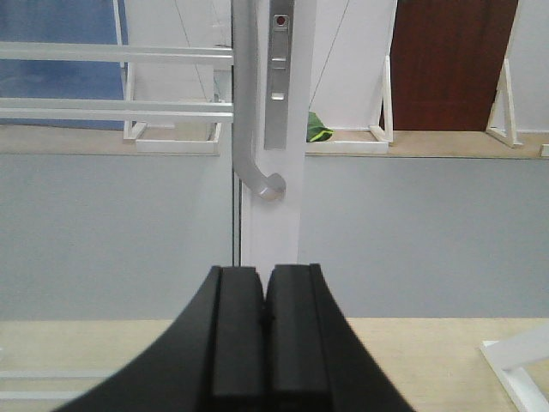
Weighing pixel <275, 330> against the curved grey handle located at <249, 129> for camera distance, the nearer is pixel <275, 330>.
The camera sees pixel <474, 394> at a depth of 114 centimetres.
In terms of distance to the camera, between pixel <521, 176> and pixel <387, 284> the larger belongs to pixel <521, 176>.
Taking depth into account, pixel <387, 284> and the curved grey handle located at <249, 129> are 130 centimetres apart.
Between pixel <473, 184> and pixel <378, 330>, the distance is 147 centimetres.
Measured from the camera, pixel <378, 330> is 135 centimetres away.
A string stretched from pixel <474, 394> to pixel <521, 176> would measure 186 centimetres.
Measured from the camera, pixel <473, 184> is 246 centimetres away.
